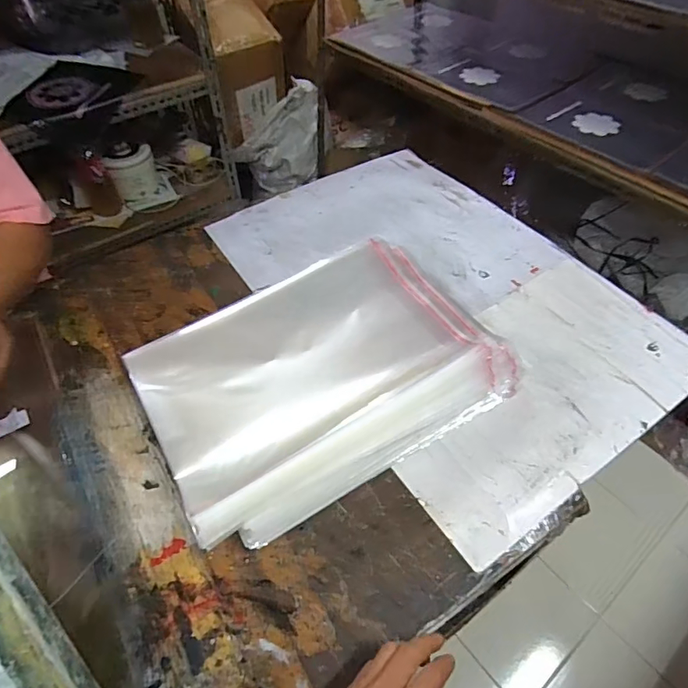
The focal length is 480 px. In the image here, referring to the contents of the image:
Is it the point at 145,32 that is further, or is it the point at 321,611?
the point at 145,32

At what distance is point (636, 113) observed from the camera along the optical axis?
4.878 ft

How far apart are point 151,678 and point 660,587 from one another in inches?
50.01

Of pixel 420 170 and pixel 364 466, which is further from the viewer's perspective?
pixel 420 170

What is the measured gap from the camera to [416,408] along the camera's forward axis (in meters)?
0.551

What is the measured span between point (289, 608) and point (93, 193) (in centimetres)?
155.8

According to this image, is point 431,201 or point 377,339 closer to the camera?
point 377,339

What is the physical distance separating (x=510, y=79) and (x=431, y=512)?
1.439 m

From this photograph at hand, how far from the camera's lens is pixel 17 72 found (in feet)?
4.440

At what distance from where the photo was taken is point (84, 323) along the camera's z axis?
75.1 centimetres

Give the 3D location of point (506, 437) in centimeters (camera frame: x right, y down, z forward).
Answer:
(19.9, 11.4, 59.1)

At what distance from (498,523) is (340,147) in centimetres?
195.0

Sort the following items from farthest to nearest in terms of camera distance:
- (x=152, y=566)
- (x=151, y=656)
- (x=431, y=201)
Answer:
1. (x=431, y=201)
2. (x=152, y=566)
3. (x=151, y=656)

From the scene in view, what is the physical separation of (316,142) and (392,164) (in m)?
1.203

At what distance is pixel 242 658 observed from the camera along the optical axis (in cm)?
46.4

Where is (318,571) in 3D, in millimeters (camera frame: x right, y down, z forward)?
(-27, 240, 511)

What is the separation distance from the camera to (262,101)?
1.796 metres

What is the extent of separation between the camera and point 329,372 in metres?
0.601

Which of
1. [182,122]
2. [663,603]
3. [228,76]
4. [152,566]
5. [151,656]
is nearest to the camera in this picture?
[151,656]

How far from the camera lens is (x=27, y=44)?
5.042 ft

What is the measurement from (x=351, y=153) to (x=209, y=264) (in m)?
1.517

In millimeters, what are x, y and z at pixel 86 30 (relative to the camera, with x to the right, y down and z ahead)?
(-850, -1035, 1592)

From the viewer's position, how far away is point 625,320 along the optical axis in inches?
28.01
